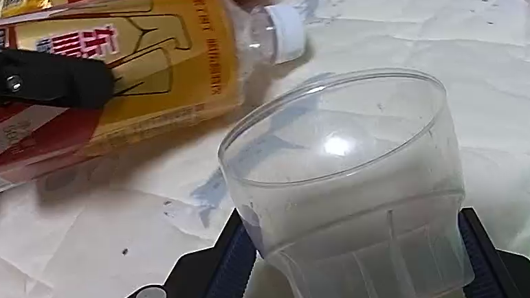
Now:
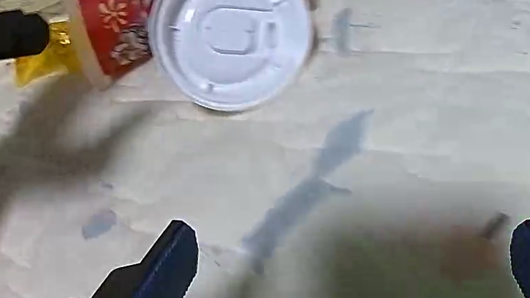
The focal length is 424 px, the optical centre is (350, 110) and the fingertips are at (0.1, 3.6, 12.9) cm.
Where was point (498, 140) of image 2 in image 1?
[457, 105]
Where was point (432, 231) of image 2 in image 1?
[379, 190]
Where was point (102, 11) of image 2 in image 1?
out of view
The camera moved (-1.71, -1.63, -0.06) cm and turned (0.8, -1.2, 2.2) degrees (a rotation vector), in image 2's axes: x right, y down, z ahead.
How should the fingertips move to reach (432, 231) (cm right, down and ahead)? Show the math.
Same point in image 1: (379, 190)
Lens distortion: too large to triangulate
Estimated depth ~ 17.0 cm
Right of the camera ~ 3.5 cm
Down from the camera ~ 5.1 cm
From the fingertips = (right, down, depth) - fingertips = (3.5, 5.1, 17.0) - (0.1, 3.6, 12.9) = (3.4, 1.5, 4.1) cm
Between the fingers? no
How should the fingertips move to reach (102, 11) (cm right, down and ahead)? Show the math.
Same point in image 1: out of view, so can't triangulate
Estimated depth ~ 25.9 cm
Right of the camera ~ -17.7 cm
Down from the camera ~ -7.1 cm
From the fingertips = (right, down, depth) - fingertips = (-17.7, -7.1, 25.9) - (0.1, 3.6, 12.9) = (-17.8, -10.7, 13.0) cm
Between the fingers? no
